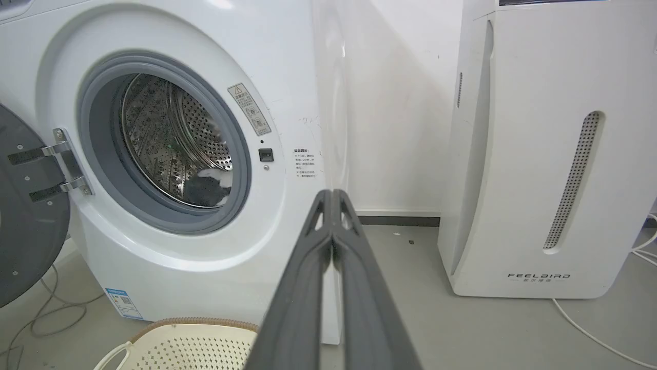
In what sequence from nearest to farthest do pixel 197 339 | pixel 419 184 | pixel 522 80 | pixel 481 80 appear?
1. pixel 522 80
2. pixel 481 80
3. pixel 197 339
4. pixel 419 184

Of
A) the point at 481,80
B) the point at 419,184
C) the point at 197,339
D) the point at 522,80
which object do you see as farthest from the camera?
the point at 419,184

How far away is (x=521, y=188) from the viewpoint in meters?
0.507

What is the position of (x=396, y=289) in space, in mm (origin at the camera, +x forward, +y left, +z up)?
(739, -205, -306)

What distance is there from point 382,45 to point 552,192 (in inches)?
23.02

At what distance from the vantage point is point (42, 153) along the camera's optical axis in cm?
44.1

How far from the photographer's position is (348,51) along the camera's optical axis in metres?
0.780

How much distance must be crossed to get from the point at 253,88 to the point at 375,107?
21.60 inches

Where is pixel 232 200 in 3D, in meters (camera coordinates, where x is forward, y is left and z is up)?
(0.461, 0.171, -0.028)

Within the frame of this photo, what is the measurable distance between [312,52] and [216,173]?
446 mm

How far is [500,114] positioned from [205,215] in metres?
0.614

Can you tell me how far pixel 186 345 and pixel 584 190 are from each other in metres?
0.896

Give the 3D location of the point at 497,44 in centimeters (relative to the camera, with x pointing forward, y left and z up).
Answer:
(42.2, -29.3, 24.1)

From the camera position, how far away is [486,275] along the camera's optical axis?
2.074 feet

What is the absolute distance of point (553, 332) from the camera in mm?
576

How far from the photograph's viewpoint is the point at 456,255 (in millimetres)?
667

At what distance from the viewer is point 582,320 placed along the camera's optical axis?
589 millimetres

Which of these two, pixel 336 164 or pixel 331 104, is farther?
pixel 336 164

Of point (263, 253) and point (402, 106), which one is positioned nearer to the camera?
point (263, 253)

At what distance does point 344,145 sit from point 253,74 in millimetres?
416

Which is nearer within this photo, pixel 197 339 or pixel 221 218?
pixel 221 218

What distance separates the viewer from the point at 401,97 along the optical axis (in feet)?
2.652

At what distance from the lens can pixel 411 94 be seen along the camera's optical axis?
801mm
